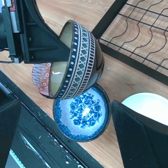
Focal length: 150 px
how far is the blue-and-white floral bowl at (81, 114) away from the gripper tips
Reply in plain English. From the end effector fingertips to the blue-and-white floral bowl at (81, 114) it is 0.215 m.
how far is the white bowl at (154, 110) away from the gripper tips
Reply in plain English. From the end effector fingertips to the white bowl at (154, 110) it is 0.233 m.
